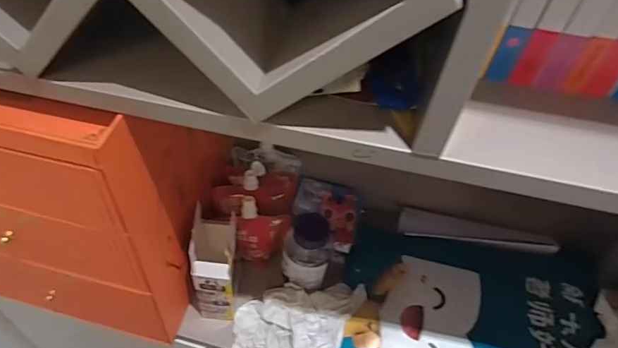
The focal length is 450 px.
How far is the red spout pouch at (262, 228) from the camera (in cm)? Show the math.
Opposite edges: (252, 196), (252, 260)
Real size ≈ 8.8 cm
Apparent size = 260 − 196 = 64 px
Distance from the camera = focal length × real size ÷ apparent size = 450 × 8.8 ÷ 64 = 61.9 cm
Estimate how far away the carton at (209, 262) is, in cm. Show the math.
Opposite edges: (213, 219), (210, 318)
Real size ≈ 12.9 cm
Apparent size = √((213 − 210)² + (318 − 219)²) = 99 px
Distance from the camera = focal length × real size ÷ apparent size = 450 × 12.9 ÷ 99 = 58.6 cm
